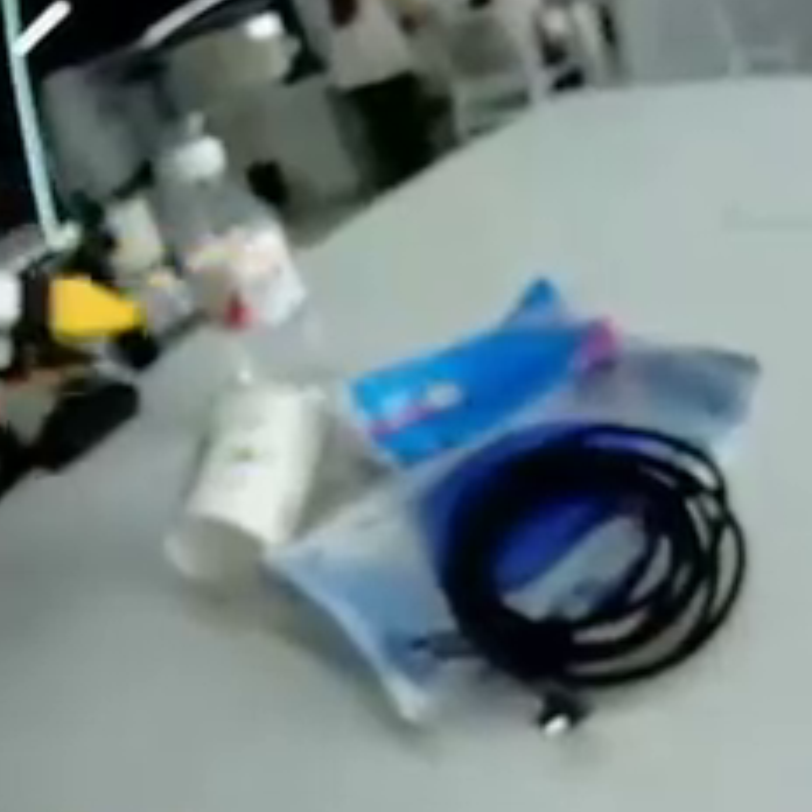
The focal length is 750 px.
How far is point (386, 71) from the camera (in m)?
2.882
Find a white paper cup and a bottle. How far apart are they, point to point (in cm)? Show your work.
White paper cup: pixel (267, 428), depth ≈ 32.8 cm
Bottle: pixel (229, 236), depth ≈ 38.2 cm
Difference in the image plane ≈ 12.4 cm
Depth difference = 38.2 − 32.8 = 5.4 cm
Total distance = √(difference in the image plane² + depth difference²) = √(12.4² + 5.4²) = 13.5 cm
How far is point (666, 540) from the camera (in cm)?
26.7
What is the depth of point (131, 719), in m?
0.286
